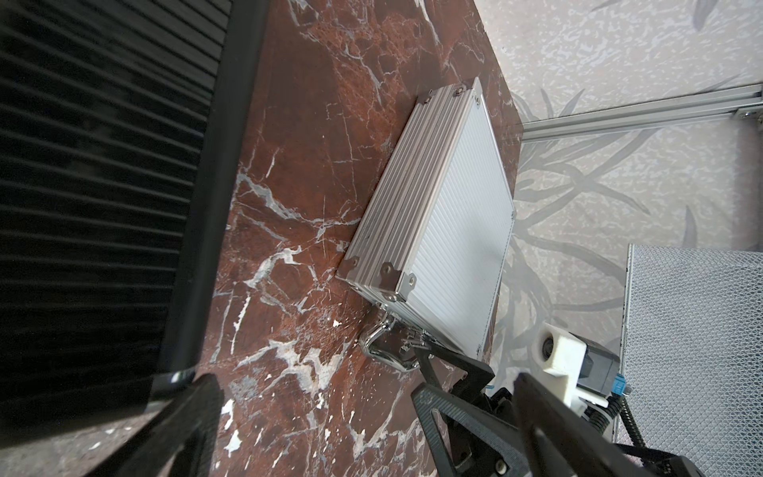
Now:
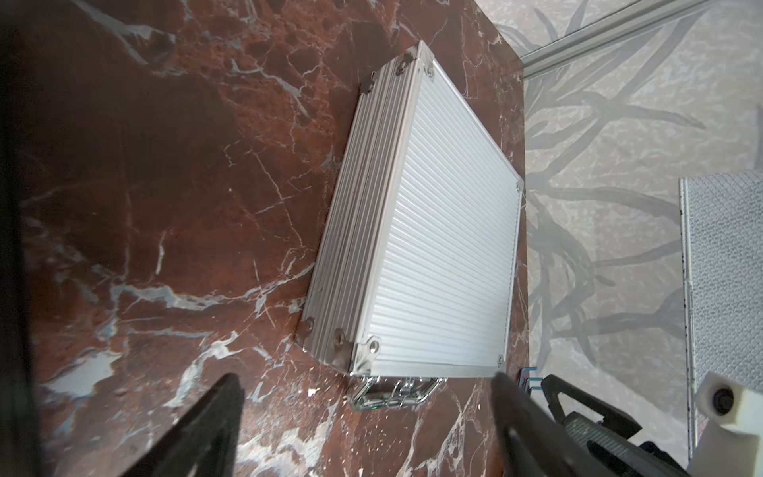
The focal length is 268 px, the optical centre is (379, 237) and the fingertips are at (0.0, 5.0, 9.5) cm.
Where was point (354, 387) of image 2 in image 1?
[366, 332]
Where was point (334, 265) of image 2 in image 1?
[382, 220]
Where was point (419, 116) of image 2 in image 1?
[466, 131]
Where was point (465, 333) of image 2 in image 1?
[458, 320]
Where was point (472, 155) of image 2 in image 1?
[489, 176]
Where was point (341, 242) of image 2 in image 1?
[391, 204]
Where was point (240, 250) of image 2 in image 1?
[318, 185]
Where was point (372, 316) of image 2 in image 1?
[414, 259]
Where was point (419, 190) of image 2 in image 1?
[455, 186]
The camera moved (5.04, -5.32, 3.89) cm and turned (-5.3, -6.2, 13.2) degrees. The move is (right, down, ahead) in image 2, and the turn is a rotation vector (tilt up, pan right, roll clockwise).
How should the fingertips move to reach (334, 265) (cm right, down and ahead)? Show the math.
Same point in image 1: (382, 220)
Lens distortion: small
With the camera's turn undone = (382, 220) rotated by (5.3, 6.2, -13.2) degrees = (404, 191)
Disparity in y = 191 − 265 = -74 px
Pixels from centre = 191 − 237 = -46 px
Depth = (focal length × move down − pixels from centre × move ahead) / disparity = (268 × (-5.32) − (-46) × 3.89) / (-74) = (-1425.76 − (-178.94)) / (-74) = -1246.82 / (-74) = 16.8 cm
Right of the camera ≈ -2.9 cm
Down from the camera ≈ 1.6 cm
From the fingertips = (right, down, depth) − fingertips = (-2.9, 1.6, 16.8) − (0.0, 5.0, 9.5) = (-2.9, -3.4, 7.3) cm
Is that point where the fingertips would close? no
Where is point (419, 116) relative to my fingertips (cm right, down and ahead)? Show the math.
Same point in image 1: (466, 131)
Lens distortion: small
With the camera's turn undone = (466, 131) rotated by (5.3, 6.2, -13.2) degrees = (472, 74)
Disparity in x = 472 − 419 = 53 px
Pixels from centre = 472 − 379 = 93 px
Depth = (focal length × move right − pixels from centre × move ahead) / disparity = (268 × 5.04 − 93 × 3.89) / 53 = (1350.72 − 361.77) / 53 = 988.95 / 53 = 18.7 cm
Right of the camera ≈ 2.8 cm
Down from the camera ≈ -7.9 cm
From the fingertips = (right, down, depth) − fingertips = (2.8, -7.9, 18.7) − (0.0, 5.0, 9.5) = (2.8, -12.9, 9.2) cm
Is that point where the fingertips would close? no
